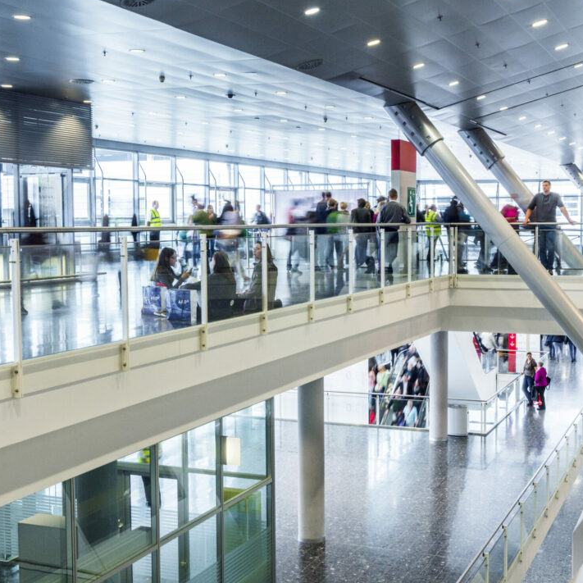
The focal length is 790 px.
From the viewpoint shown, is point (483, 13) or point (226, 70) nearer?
point (483, 13)

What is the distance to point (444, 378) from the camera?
20.3 m

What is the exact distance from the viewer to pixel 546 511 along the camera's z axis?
542 inches

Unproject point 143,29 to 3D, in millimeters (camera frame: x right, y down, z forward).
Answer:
(-2080, -3665, 11048)

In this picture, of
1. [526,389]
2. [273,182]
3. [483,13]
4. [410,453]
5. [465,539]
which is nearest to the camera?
[483,13]

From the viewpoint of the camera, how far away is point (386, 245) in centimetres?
1257

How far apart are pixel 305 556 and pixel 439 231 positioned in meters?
6.61

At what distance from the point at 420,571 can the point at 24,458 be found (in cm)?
855

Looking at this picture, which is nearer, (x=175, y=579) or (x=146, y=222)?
(x=175, y=579)

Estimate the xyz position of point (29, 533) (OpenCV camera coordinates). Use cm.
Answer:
(-242, 224, 727)

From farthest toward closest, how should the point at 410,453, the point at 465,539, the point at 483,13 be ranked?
the point at 410,453 > the point at 465,539 > the point at 483,13

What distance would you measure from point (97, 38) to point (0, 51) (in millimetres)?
1758

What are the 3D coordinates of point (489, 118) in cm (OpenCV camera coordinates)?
(504, -442, 2024)

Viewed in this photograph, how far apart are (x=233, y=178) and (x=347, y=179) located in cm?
1194

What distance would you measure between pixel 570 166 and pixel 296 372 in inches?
1134

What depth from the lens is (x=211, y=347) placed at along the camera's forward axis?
775 cm

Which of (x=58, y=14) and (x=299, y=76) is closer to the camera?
(x=58, y=14)

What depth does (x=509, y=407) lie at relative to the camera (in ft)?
76.3

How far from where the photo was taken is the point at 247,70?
554 inches

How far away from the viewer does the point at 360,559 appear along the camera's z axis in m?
13.0

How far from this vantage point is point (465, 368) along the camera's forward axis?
22121 millimetres

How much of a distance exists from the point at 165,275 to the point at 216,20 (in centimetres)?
418

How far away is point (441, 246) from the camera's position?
51.4 ft
